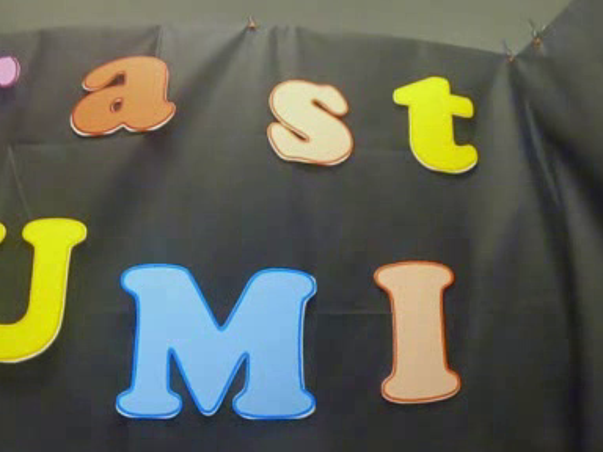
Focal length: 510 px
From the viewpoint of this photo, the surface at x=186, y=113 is 41.0 inches away.
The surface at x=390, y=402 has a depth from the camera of 33.8 inches.
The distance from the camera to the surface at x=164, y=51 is 44.1 inches.
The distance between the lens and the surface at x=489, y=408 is 33.9 inches.
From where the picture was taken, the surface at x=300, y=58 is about 45.7 inches away.
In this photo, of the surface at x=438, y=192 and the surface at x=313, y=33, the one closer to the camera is the surface at x=438, y=192.
